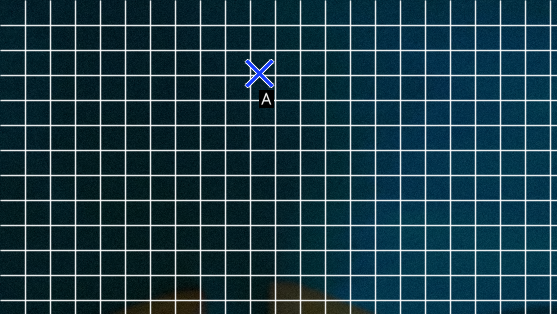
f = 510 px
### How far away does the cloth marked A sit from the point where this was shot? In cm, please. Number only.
8.0

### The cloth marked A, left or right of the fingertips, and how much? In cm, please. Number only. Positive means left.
-0.4

